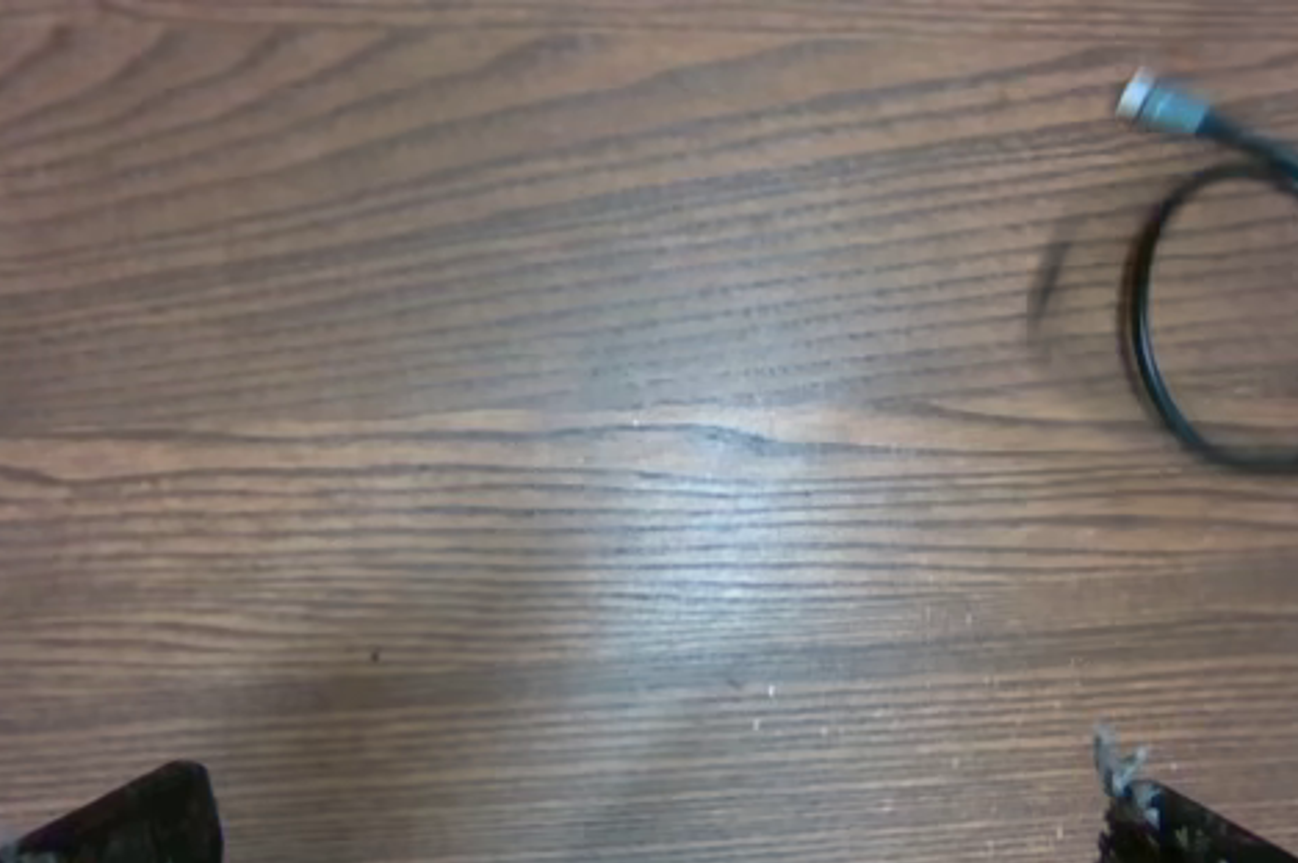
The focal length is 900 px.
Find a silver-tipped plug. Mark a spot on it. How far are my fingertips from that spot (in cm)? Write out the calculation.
Where the fingertips would meet: at (666, 817), depth ≈ 9.5 cm
Silver-tipped plug: at (1155, 106), depth ≈ 29.9 cm
Ahead = object depth − fingertip depth = 29.9 − 9.5 = 20.4 cm
Right of the fingertips ≈ 16.2 cm
Down from the fingertips ≈ -16.6 cm
Total distance = √(ahead² + right² + down²) = √(20.4² + 16.2² + (-16.6)²) = 30.9 cm
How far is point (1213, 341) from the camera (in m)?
0.292
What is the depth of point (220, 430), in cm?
25.1
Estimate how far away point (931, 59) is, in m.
0.291
